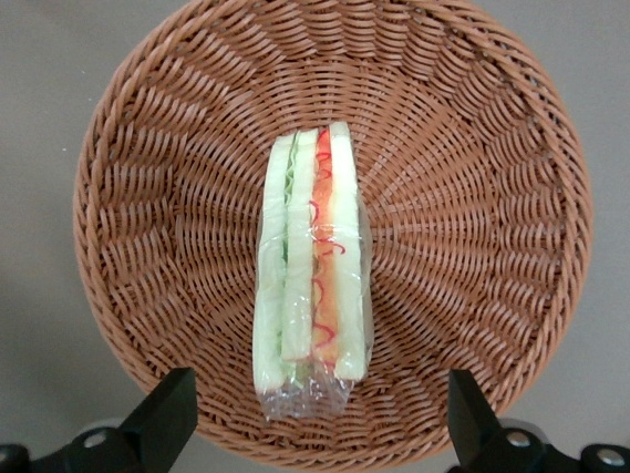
How far does the TCP still need to travel forward to reach the level of the round reddish-brown wicker basket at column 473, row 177?
12.5 cm

I'm the arm. In my wrist camera, how far is the round reddish-brown wicker basket above or below where I'm pointing?
7.2 cm up

How far left or right should I steer the arm to line up with the round reddish-brown wicker basket?
8.7 cm to the right

